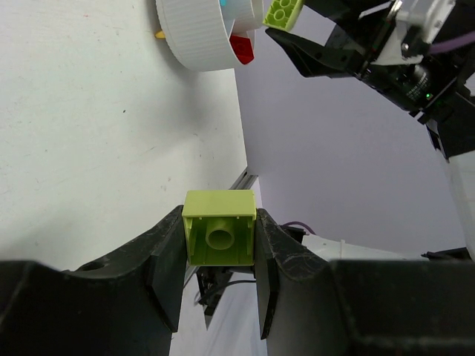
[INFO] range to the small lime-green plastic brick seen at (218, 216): 5.2 inches
